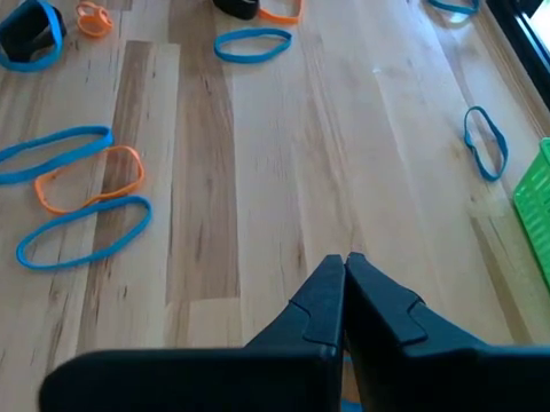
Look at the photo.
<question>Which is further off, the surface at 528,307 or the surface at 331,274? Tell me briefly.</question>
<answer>I'd go with the surface at 528,307.</answer>
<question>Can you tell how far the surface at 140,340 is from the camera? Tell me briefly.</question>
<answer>21.3 centimetres, roughly.</answer>
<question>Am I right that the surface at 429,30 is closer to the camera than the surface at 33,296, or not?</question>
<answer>No</answer>
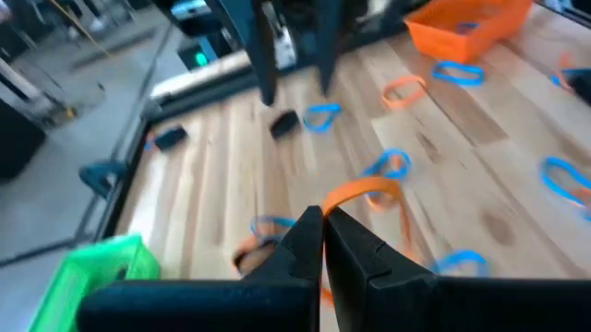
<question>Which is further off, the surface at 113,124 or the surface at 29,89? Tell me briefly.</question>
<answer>I'd go with the surface at 29,89.</answer>
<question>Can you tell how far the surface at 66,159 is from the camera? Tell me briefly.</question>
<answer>263.5 centimetres, roughly.</answer>
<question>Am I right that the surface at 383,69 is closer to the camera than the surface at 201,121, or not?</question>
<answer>Yes</answer>
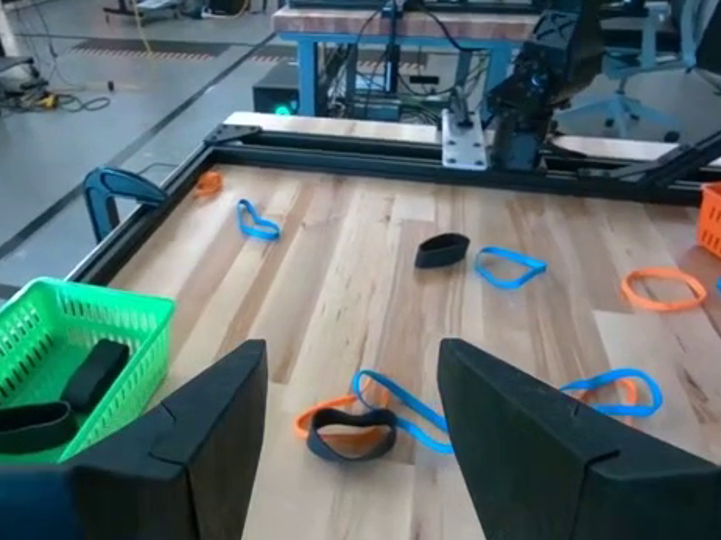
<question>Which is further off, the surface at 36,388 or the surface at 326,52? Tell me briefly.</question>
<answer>I'd go with the surface at 326,52.</answer>
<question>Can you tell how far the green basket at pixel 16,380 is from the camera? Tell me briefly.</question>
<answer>31.5 centimetres, roughly.</answer>
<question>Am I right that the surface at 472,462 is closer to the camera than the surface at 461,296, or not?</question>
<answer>Yes</answer>
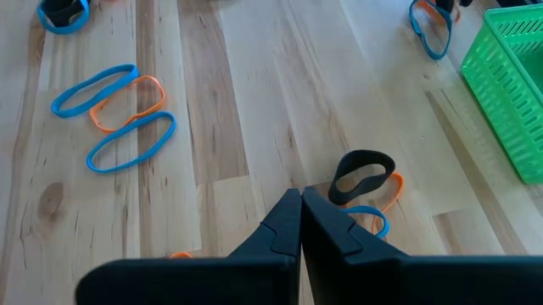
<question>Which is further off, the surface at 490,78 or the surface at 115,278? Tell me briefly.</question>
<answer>I'd go with the surface at 490,78.</answer>
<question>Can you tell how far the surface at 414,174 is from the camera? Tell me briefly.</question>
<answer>22.9 centimetres, roughly.</answer>
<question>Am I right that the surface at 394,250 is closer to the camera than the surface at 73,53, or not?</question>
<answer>Yes</answer>
